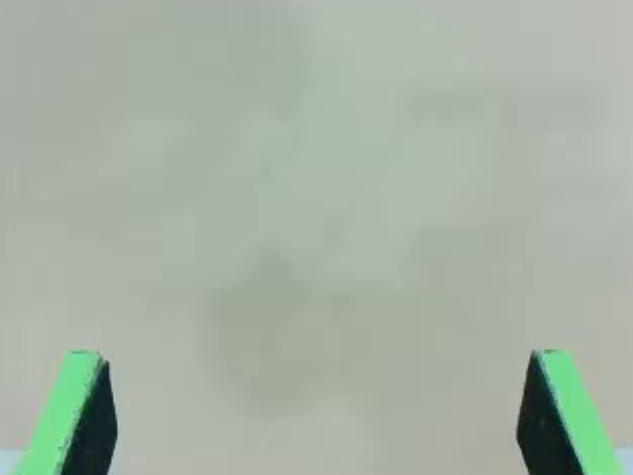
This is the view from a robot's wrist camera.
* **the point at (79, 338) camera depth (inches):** 9.8
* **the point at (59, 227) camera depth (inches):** 9.8
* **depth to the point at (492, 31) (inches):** 11.3
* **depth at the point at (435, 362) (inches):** 10.8
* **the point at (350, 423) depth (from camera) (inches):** 10.5
